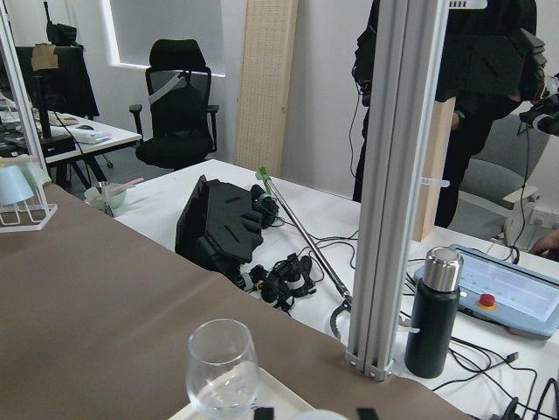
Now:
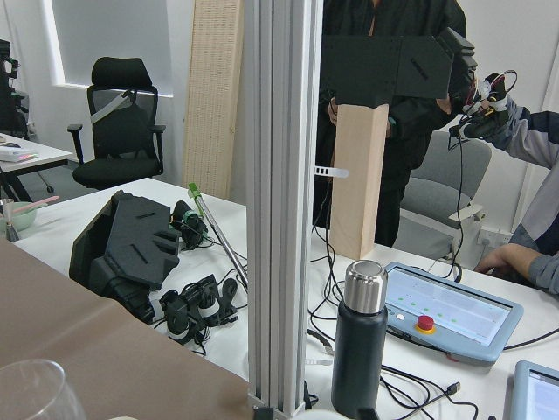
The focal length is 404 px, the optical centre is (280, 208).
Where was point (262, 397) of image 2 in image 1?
[359, 355]
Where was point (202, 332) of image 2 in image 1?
[288, 301]
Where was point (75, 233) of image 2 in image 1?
[163, 212]
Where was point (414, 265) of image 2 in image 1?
[473, 247]
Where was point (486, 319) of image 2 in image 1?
[543, 299]
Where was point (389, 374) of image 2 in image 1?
[455, 343]
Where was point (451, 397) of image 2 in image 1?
[510, 364]
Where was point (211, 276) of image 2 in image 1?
[294, 254]
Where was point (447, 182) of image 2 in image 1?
[501, 162]
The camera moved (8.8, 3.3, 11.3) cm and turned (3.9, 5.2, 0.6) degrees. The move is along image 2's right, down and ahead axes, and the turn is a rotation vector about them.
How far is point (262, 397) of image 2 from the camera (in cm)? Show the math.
Match in image 1: (359, 355)
Lens distortion: small
Without the rotation = (359, 355) rotated by (-3.9, -5.2, -0.6) degrees = (325, 384)
Disparity in x = 325 − 262 = 63 px
Pixels from centre = 325 − 280 = 45 px
Depth = (focal length × move right − pixels from centre × move ahead) / disparity = (404 × 8.8 − 45 × 11.3) / 63 = (3555.2 − 508.5) / 63 = 3046.7 / 63 = 48.4 cm
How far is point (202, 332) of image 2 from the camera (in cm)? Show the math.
Match in image 1: (288, 301)
Lens distortion: small
Without the rotation = (288, 301) rotated by (-3.9, -5.2, -0.6) degrees = (252, 331)
Disparity in x = 252 − 202 = 50 px
Pixels from centre = 252 − 280 = -28 px
Depth = (focal length × move right − pixels from centre × move ahead) / disparity = (404 × 8.8 − (-28) × 11.3) / 50 = (3555.2 − (-316.4)) / 50 = 3871.6 / 50 = 77.4 cm
